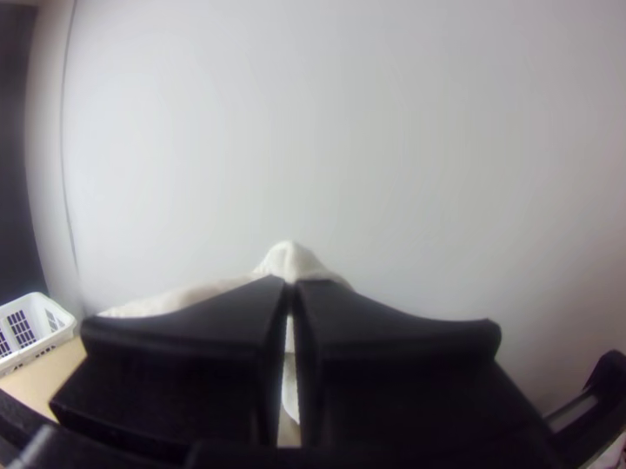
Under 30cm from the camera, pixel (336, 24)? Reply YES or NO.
NO.
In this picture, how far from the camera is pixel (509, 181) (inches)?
Around 15.3in.
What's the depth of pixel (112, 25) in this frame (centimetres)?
Around 55.7cm.
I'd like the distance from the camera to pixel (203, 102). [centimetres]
Around 52.0cm.
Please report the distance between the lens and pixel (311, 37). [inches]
Around 16.6in.
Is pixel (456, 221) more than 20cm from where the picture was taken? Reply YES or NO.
YES.
